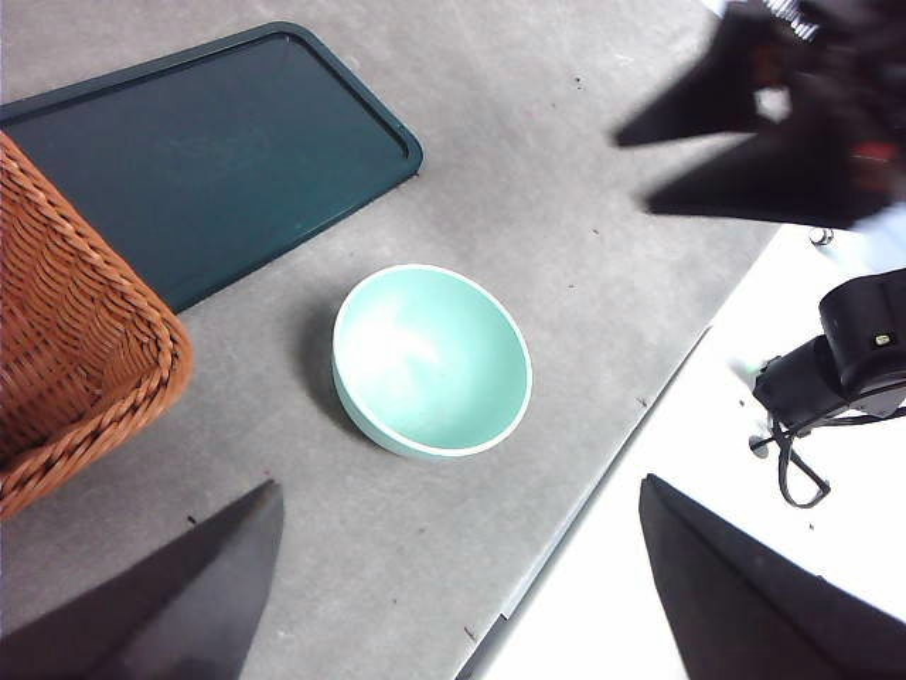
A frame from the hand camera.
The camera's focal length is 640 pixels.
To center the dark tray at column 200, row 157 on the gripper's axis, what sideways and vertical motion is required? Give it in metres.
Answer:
Jog 0.173 m to the left and 0.035 m up.
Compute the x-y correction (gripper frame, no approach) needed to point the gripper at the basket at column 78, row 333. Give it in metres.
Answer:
Aligning the claw with the basket at column 78, row 333 in the gripper frame takes 0.191 m to the left and 0.037 m down.
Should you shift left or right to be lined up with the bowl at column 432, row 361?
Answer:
That's left.
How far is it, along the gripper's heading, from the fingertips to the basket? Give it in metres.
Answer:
Something like 0.195 m.
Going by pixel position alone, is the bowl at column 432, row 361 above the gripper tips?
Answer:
Yes.
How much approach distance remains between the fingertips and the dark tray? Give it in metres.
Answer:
Close to 0.331 m.
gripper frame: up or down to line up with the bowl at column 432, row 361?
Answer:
To aim directly at the bowl at column 432, row 361, the end effector must shift, in its own frame, down.
